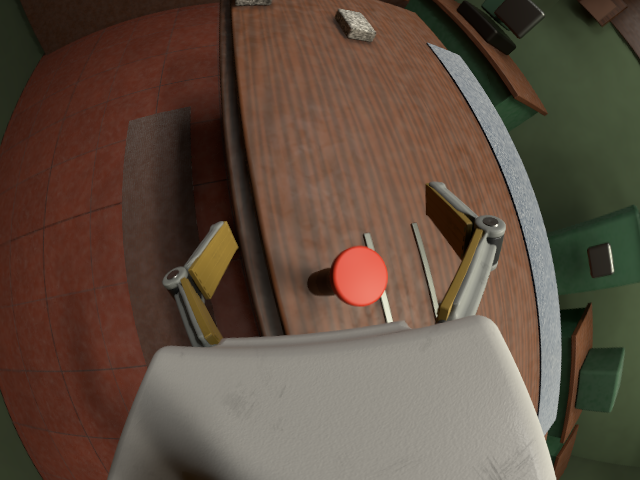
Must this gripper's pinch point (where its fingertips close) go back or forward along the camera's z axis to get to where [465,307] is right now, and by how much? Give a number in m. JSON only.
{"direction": "back", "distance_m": 0.097}

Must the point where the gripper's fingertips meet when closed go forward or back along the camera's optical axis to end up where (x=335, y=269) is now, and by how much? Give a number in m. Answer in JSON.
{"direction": "forward", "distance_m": 0.087}

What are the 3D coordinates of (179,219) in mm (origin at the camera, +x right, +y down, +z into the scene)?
(-739, -108, 1152)

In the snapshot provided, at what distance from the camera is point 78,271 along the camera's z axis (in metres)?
0.915

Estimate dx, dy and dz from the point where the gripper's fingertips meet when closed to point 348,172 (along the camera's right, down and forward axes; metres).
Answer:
(0.055, -0.123, 0.326)

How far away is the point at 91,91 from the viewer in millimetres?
1098

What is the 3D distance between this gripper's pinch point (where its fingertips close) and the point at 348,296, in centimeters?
11.7

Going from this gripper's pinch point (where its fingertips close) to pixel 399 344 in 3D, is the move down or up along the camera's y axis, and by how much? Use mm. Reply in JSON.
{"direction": "down", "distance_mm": 39}

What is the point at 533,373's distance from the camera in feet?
1.844

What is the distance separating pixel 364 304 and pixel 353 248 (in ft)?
0.206

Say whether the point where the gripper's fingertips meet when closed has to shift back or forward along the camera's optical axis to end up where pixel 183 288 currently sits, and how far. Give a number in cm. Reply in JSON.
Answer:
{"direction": "back", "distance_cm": 5.9}

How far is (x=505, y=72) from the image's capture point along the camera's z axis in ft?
3.601

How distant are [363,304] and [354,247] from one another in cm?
6.3

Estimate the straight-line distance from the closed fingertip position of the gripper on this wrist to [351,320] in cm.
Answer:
31.2

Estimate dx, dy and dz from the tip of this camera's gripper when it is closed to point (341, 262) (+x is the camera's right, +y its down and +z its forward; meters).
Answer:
(0.019, 0.041, 0.090)

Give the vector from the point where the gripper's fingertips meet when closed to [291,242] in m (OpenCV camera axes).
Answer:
(-0.054, 0.021, 0.261)

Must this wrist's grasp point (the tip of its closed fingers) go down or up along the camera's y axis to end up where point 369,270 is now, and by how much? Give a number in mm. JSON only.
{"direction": "down", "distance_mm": 51}

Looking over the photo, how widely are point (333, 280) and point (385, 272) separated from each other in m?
0.063

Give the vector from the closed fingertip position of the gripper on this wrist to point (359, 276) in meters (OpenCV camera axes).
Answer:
(0.039, 0.057, 0.092)

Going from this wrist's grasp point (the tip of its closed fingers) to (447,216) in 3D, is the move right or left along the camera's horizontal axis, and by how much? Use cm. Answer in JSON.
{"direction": "right", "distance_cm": 7.0}
